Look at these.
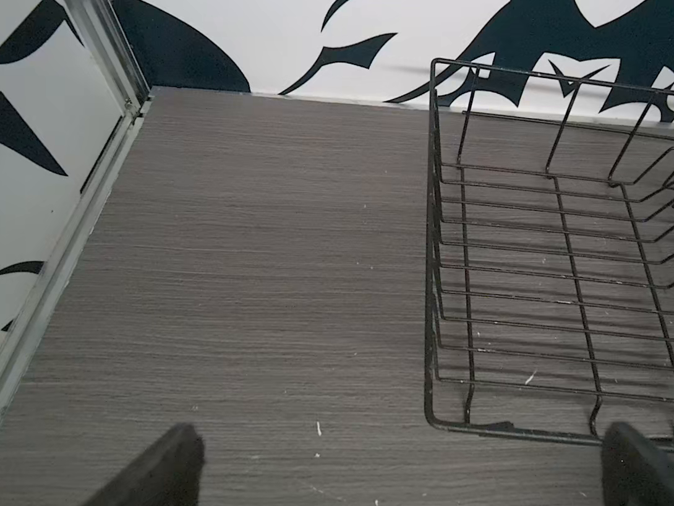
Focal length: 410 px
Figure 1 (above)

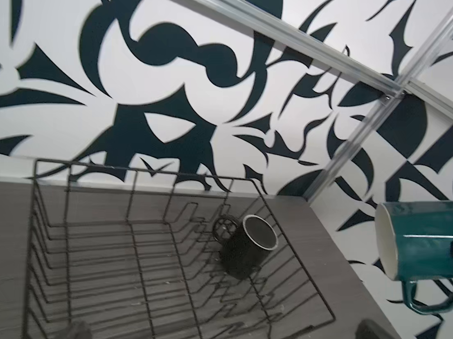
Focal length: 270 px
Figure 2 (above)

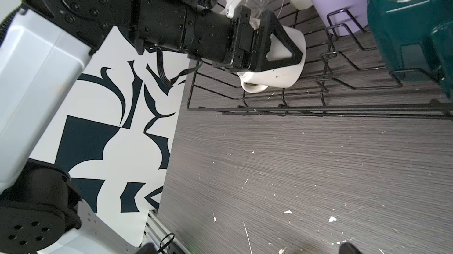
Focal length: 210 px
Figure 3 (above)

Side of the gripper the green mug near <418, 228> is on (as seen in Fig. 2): right
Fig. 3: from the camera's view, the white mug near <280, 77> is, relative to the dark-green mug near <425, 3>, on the left.
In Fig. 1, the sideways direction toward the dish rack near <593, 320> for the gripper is right.
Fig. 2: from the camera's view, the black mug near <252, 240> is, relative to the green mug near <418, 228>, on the left.
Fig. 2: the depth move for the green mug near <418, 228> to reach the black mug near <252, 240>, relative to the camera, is farther
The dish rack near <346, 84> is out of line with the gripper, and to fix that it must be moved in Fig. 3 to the left.
